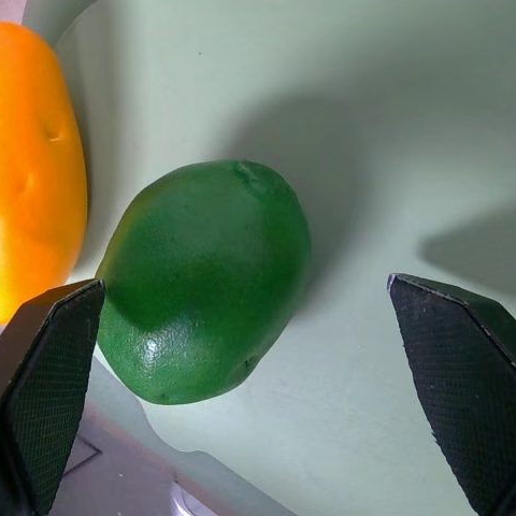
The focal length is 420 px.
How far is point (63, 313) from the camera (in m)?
0.08
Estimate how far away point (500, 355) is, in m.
0.06
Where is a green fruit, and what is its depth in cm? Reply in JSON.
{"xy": [206, 278], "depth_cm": 9.4}
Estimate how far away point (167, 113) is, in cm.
14.5
